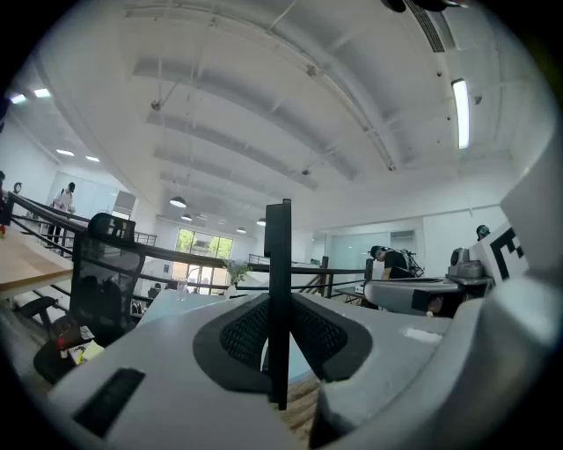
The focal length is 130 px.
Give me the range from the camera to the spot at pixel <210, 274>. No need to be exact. 24 ft.
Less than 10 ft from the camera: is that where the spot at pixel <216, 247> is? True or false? False.
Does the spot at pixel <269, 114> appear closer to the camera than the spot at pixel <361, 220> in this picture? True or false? True.
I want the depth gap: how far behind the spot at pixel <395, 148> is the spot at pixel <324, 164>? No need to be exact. 4 ft.
